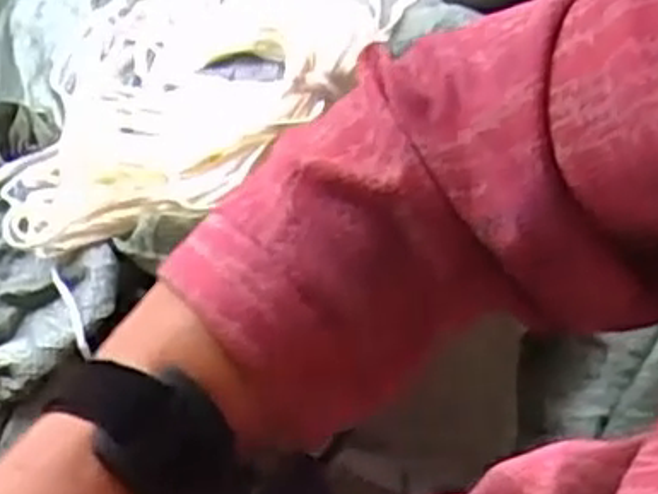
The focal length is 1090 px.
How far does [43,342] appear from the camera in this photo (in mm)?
669

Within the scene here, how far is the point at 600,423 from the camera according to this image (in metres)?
0.830

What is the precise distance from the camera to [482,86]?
1.113 ft

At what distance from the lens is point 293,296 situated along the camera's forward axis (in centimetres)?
34.2

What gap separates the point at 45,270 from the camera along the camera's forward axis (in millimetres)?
695

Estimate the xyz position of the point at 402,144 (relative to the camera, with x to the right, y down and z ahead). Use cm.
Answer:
(2.3, -3.3, 34.8)

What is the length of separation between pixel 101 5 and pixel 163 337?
0.659 metres

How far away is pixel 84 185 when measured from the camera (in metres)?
0.730

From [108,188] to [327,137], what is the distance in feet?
1.268

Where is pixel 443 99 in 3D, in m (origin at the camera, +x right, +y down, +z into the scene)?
(0.037, -0.048, 0.354)

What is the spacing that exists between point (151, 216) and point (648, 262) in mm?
409

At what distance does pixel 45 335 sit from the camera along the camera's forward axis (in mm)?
673

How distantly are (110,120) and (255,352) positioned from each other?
1.559ft

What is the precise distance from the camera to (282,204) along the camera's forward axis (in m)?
0.350

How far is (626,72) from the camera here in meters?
0.289

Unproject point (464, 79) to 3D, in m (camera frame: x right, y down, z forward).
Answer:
(0.043, -0.054, 0.349)
